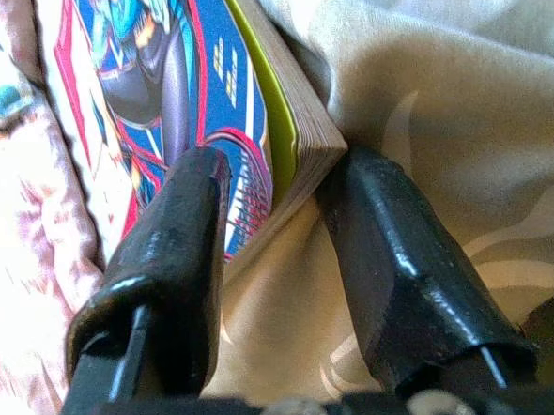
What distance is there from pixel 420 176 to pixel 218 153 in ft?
0.15

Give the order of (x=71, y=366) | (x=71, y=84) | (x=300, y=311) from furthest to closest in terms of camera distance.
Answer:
(x=71, y=84), (x=300, y=311), (x=71, y=366)

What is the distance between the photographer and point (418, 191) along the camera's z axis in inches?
2.71

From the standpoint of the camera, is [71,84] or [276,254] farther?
[71,84]

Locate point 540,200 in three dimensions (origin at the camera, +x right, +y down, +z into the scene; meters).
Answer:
(0.051, -0.001, 0.073)

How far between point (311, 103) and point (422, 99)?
0.081ft

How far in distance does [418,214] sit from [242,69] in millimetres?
63

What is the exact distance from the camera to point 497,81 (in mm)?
67

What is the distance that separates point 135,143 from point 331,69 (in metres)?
0.12

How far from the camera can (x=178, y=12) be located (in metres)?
0.12

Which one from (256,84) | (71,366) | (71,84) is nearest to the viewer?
(71,366)

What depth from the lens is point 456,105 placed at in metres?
0.07

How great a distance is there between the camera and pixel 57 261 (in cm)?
31.1

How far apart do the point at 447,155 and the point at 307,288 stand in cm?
5.7

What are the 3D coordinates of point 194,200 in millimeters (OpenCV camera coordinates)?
(-14, -1, 65)

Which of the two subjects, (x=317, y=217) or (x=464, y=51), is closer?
(x=464, y=51)

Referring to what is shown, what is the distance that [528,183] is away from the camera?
0.238 ft

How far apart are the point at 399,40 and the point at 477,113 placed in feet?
0.07

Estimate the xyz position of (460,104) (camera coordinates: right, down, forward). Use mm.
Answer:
(36, -20, 73)

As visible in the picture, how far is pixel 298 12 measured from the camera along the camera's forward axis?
3.24 inches

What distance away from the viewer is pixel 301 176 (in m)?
0.09

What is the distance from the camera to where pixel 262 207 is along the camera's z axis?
3.88 inches

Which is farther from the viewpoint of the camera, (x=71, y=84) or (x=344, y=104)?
(x=71, y=84)
